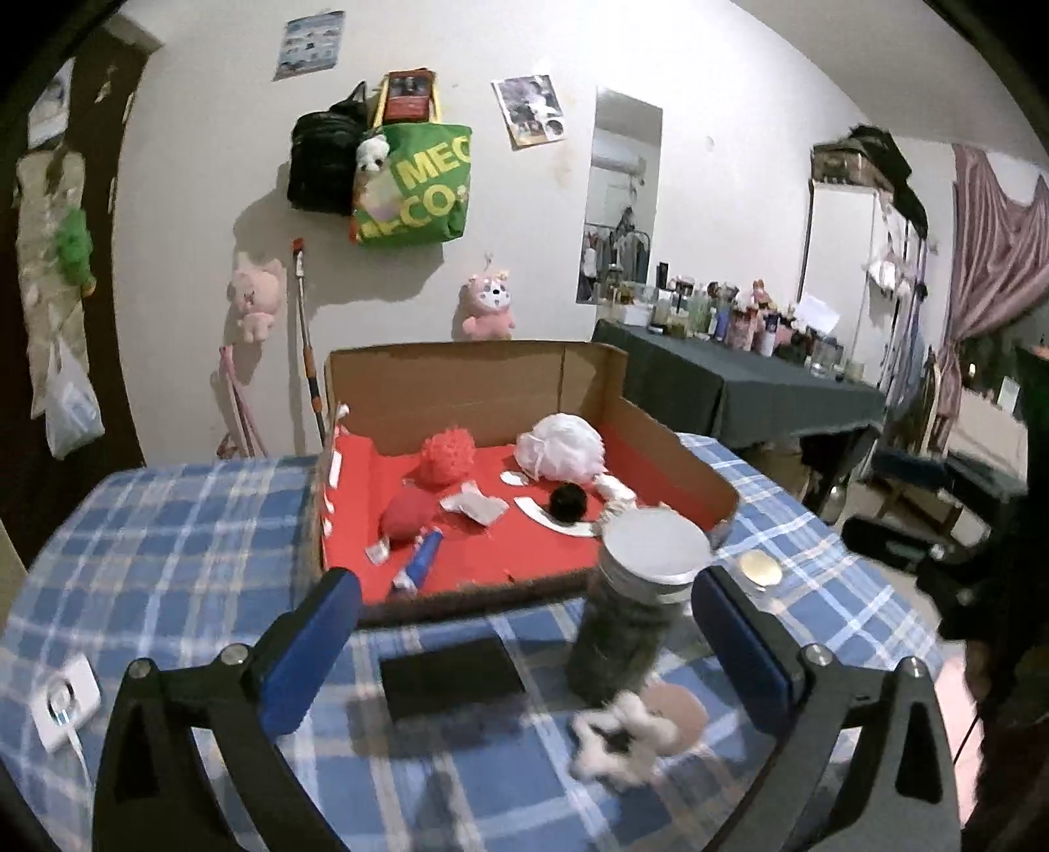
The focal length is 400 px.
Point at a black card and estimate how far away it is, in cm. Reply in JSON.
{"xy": [453, 676], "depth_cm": 17.5}
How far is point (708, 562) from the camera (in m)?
0.174
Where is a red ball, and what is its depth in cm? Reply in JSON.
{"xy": [405, 515], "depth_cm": 33.5}
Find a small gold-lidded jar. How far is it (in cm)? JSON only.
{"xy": [761, 569], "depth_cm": 23.9}
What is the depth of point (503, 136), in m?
1.010
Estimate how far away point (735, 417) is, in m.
0.935
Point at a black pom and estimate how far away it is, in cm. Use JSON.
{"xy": [568, 502], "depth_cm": 38.0}
